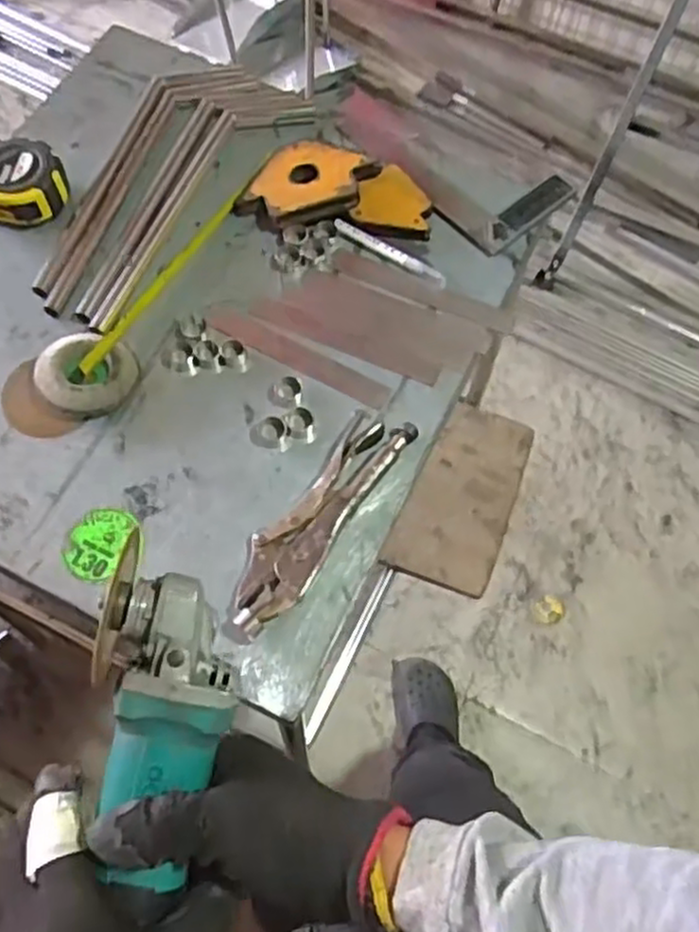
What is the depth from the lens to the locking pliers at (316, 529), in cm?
61.7
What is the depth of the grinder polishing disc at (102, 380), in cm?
66.6
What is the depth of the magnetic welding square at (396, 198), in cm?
75.0
